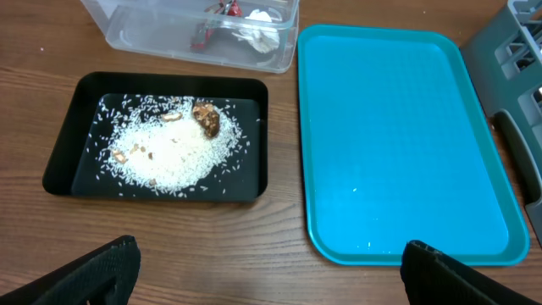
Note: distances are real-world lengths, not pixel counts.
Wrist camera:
Point column 150, row 12 lies at a distance from point column 331, row 30 of about 0.308 metres.
Between point column 331, row 30 and point column 74, row 222, the object deeper in the scene is point column 331, row 30.
From where the picture was taken, point column 380, row 259 is about 0.346 metres away.
